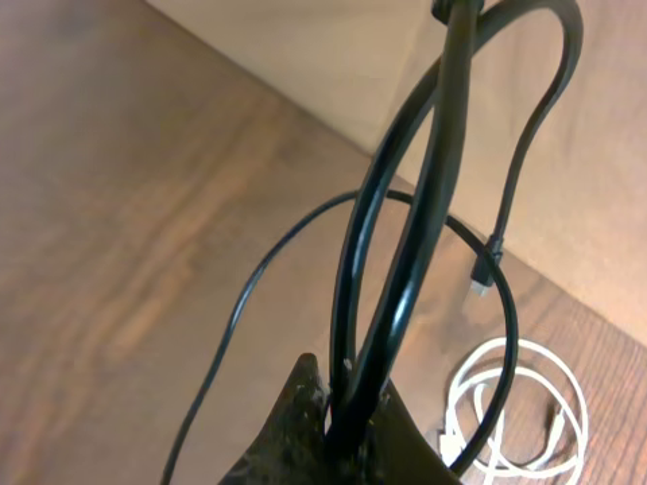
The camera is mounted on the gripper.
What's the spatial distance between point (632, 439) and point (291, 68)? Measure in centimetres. 41.4 cm
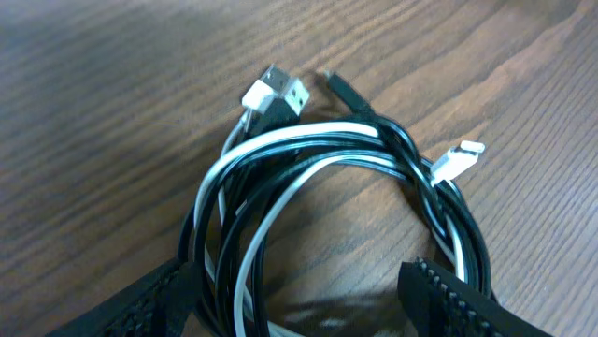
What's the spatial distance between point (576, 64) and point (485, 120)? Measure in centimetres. 9.0 cm
